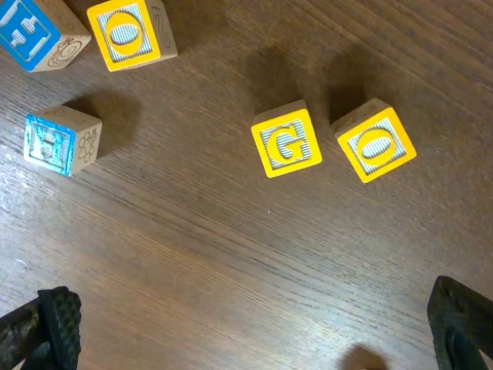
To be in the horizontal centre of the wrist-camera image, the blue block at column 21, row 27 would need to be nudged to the right.
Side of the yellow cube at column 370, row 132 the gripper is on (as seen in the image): left
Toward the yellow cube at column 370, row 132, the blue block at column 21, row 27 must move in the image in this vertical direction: down.
